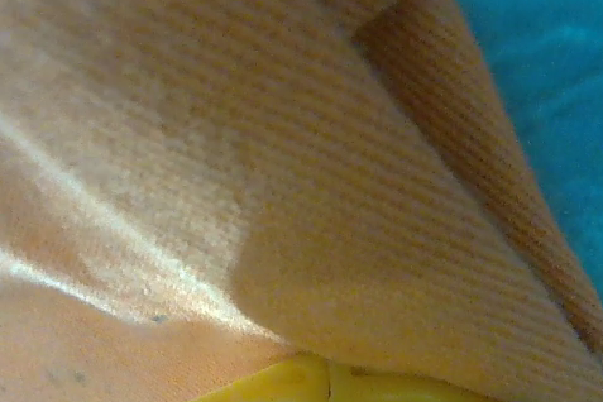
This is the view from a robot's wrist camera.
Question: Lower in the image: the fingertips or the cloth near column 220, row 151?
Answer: the fingertips

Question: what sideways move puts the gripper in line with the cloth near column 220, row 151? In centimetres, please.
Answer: left 1.4

